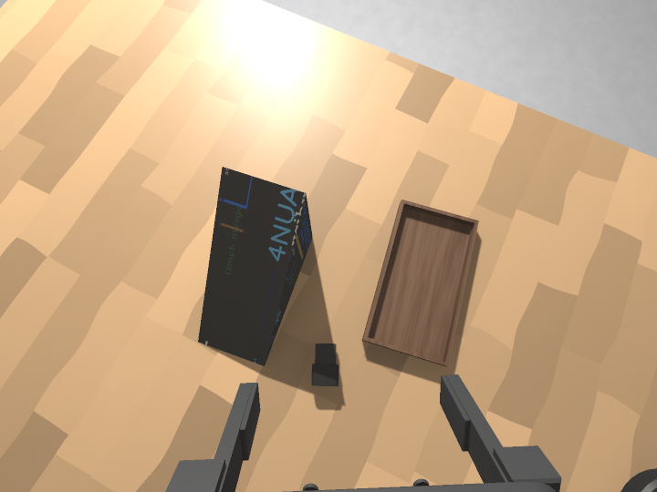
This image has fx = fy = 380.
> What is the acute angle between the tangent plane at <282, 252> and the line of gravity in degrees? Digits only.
50
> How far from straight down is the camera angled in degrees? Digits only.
16
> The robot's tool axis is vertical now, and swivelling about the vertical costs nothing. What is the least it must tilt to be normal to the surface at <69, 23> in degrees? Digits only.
0
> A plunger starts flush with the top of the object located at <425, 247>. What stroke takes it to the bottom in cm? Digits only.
1
